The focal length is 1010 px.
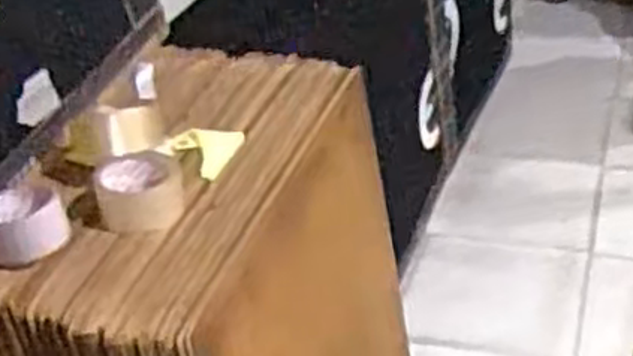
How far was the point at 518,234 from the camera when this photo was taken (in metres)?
2.455

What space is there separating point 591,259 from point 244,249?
1.461m

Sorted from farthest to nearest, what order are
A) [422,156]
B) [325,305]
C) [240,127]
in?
[422,156] > [240,127] > [325,305]

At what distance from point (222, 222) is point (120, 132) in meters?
0.193

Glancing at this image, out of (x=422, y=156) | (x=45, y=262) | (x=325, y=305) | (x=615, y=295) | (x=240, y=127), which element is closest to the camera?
(x=45, y=262)

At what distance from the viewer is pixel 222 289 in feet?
3.258

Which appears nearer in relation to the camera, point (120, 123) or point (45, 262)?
point (45, 262)

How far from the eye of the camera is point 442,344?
206.8 centimetres

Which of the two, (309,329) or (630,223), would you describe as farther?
(630,223)

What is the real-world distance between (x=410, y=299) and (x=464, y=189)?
626mm

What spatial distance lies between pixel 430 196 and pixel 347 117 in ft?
3.491

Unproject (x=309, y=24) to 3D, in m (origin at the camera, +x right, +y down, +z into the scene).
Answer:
(-0.017, -0.347, 2.293)

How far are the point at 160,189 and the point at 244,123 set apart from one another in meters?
0.248

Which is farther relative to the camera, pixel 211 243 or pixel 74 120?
pixel 74 120

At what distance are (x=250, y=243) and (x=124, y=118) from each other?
0.833 ft

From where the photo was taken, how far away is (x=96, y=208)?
43.00 inches

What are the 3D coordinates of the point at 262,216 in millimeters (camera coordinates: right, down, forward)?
(-60, 42, 1123)

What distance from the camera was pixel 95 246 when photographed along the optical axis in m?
1.077

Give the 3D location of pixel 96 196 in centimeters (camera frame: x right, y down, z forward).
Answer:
(-23.6, 2.0, 109.6)

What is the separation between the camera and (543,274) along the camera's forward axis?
2.262 meters

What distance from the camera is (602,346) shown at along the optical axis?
6.826 ft

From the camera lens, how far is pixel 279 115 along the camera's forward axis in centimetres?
132.3

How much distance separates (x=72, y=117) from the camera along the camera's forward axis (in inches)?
47.99
